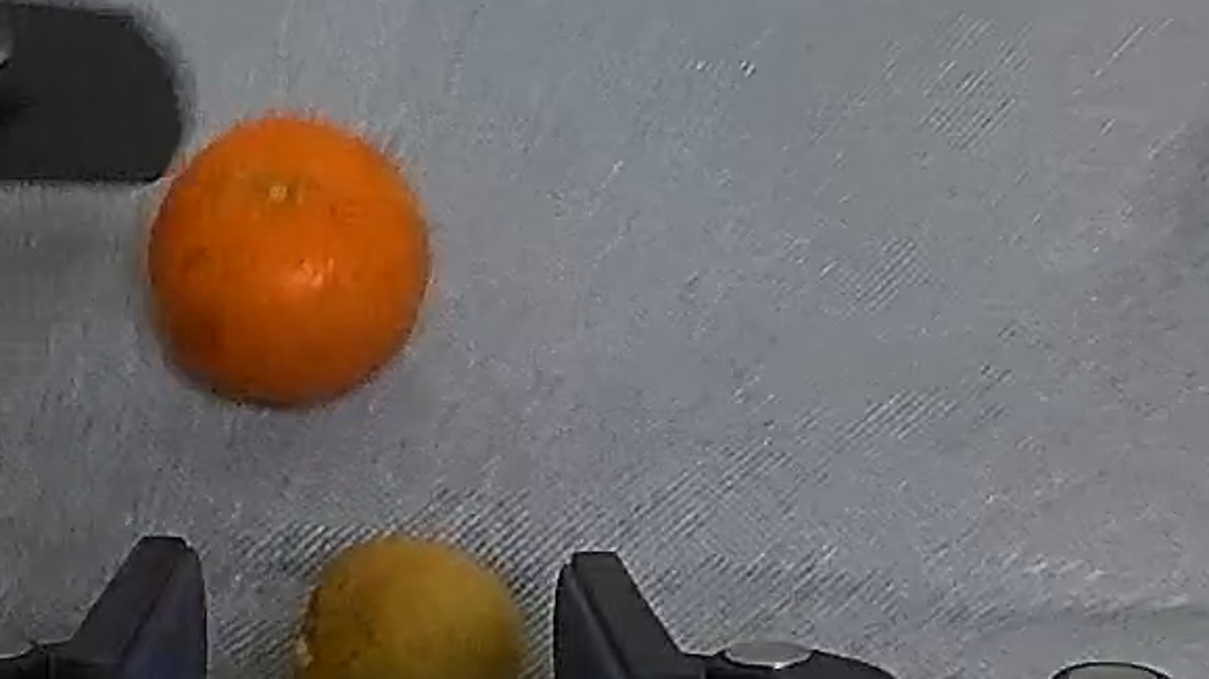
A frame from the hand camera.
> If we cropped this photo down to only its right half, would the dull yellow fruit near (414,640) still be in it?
no
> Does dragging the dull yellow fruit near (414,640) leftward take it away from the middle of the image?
yes
